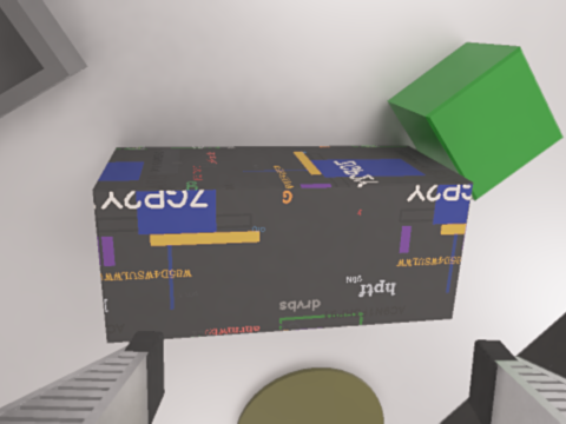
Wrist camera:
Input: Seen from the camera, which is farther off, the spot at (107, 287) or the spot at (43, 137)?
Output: the spot at (43, 137)
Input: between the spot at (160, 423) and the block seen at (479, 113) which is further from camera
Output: the spot at (160, 423)
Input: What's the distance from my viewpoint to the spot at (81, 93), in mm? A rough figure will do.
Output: approx. 264 millimetres
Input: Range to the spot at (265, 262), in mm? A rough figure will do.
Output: approx. 227 millimetres
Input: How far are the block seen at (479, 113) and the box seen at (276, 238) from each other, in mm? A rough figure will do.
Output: approx. 112 millimetres
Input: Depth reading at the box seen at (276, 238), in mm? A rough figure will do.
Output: approx. 224 millimetres
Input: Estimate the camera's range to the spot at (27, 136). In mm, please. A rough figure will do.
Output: approx. 267 millimetres
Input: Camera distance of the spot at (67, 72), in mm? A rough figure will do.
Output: approx. 220 millimetres
